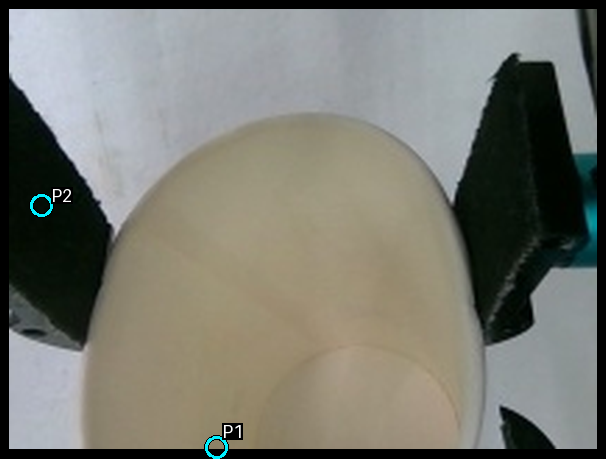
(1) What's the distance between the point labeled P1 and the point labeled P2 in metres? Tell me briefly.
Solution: Just about 0.06 m.
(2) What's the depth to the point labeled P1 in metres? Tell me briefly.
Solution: Estimated at 0.13 m.
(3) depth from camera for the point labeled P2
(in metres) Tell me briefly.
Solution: The depth is 0.09 m.
